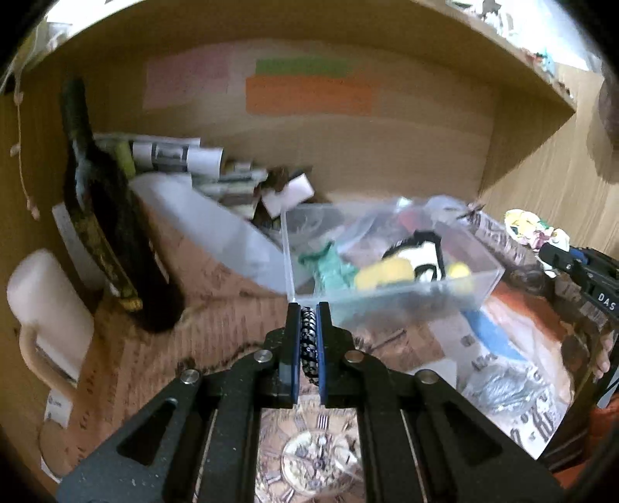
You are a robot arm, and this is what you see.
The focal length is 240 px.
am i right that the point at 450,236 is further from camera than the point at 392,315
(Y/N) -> Y
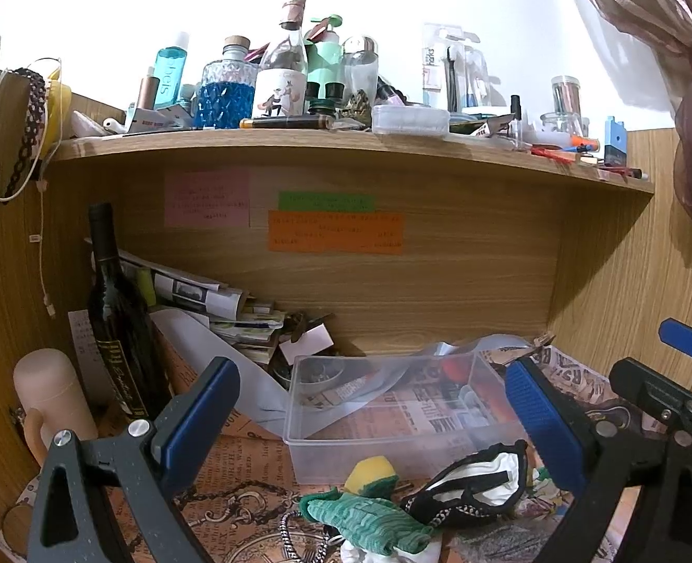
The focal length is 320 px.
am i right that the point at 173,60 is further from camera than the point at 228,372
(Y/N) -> Y
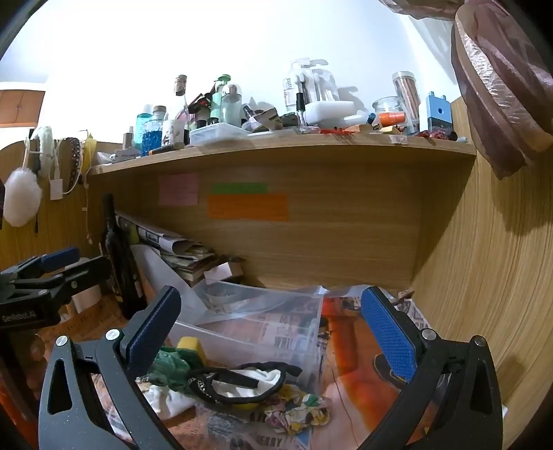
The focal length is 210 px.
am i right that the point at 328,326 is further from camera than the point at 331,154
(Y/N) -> Y
